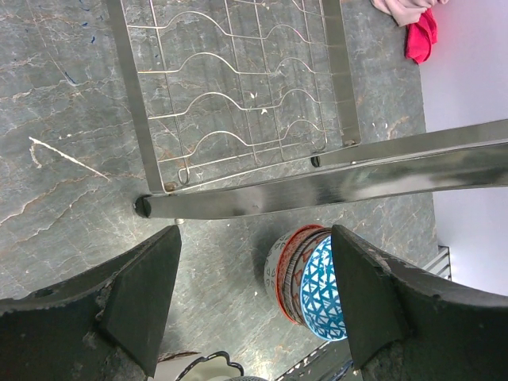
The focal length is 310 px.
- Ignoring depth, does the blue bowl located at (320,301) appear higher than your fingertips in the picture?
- no
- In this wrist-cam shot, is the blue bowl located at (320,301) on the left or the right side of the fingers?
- right
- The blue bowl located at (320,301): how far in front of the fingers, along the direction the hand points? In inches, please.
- 1.2 inches
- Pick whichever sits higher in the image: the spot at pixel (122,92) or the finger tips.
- the spot at pixel (122,92)
